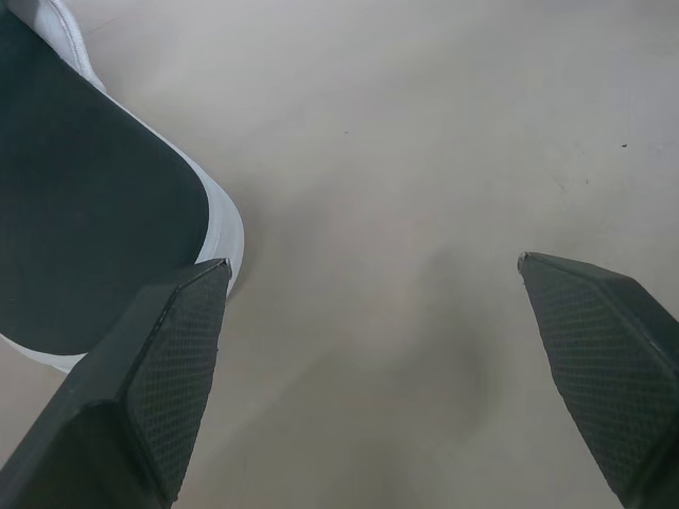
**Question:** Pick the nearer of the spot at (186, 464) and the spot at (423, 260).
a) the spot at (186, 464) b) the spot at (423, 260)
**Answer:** a

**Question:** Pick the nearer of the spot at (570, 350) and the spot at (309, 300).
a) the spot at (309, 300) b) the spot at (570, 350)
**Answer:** b

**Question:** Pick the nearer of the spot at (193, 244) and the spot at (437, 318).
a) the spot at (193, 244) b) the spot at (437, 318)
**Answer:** a

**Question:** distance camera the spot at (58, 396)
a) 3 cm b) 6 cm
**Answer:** b

